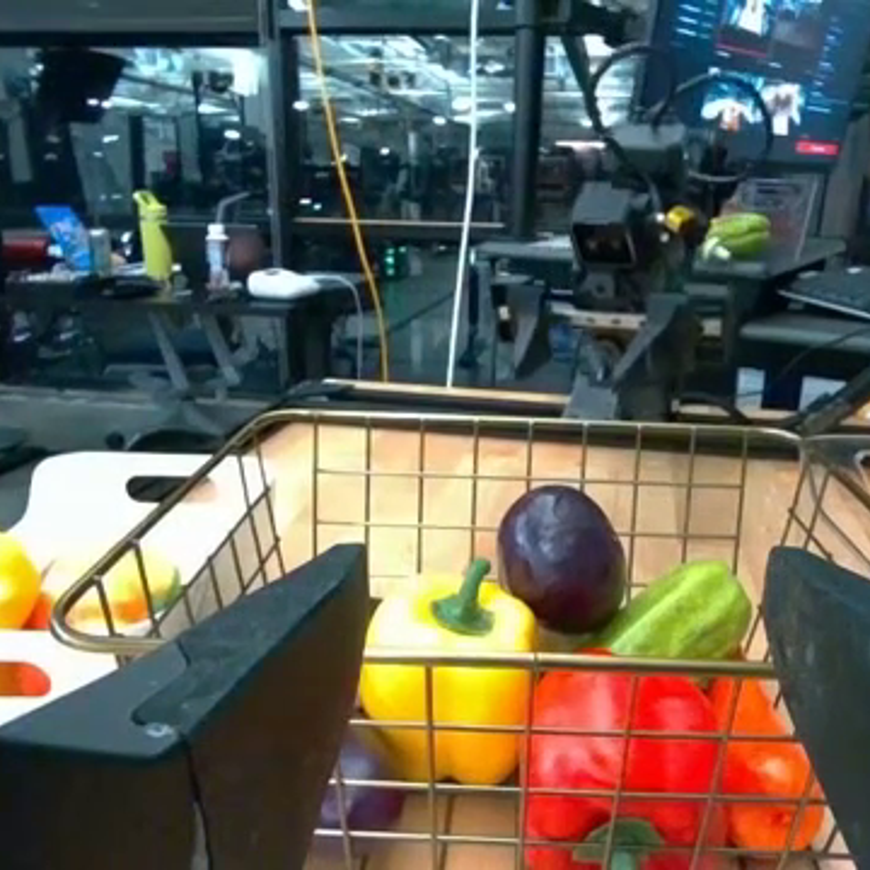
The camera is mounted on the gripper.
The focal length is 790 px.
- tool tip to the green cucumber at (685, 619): 27 centimeters
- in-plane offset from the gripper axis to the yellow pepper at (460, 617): 3 centimeters left; 12 centimeters down
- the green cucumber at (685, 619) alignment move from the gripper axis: 7 centimeters right; 14 centimeters down
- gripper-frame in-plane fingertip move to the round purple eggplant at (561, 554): 1 centimeter to the right, 11 centimeters down
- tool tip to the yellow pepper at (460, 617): 21 centimeters
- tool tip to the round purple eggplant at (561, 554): 23 centimeters
